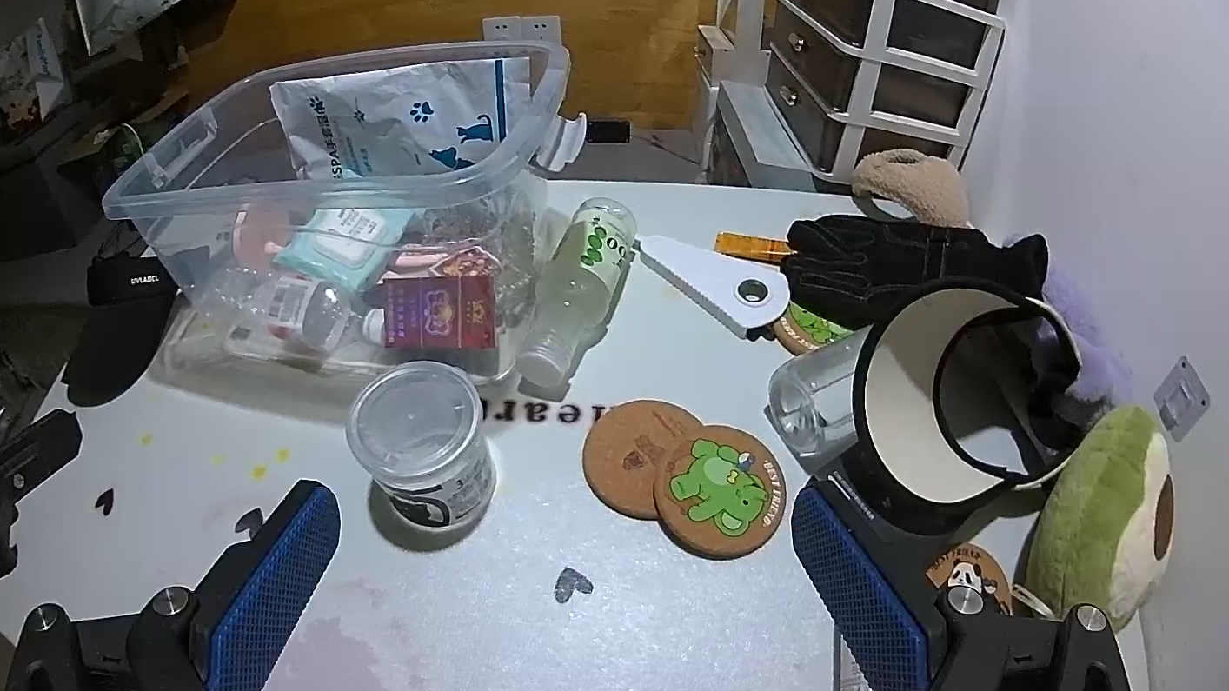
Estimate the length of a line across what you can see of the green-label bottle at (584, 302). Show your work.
Physical span ≈ 7.0 cm
Opposite edges: (537, 286), (613, 313)
Span in the image = √((613 − 537)² + (313 − 286)²) = 81 px
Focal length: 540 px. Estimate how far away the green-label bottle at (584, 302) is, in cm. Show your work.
Distance from the camera = focal length × physical span ÷ span in the image = 540 × 7.0 ÷ 81 = 46.7 cm
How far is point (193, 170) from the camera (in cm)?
42.4
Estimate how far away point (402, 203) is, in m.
0.273
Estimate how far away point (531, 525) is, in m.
0.353
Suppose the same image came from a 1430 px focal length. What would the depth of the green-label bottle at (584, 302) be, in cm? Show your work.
Distance from the camera = focal length × physical span ÷ span in the image = 1430 × 7.0 ÷ 81 = 123.6 cm
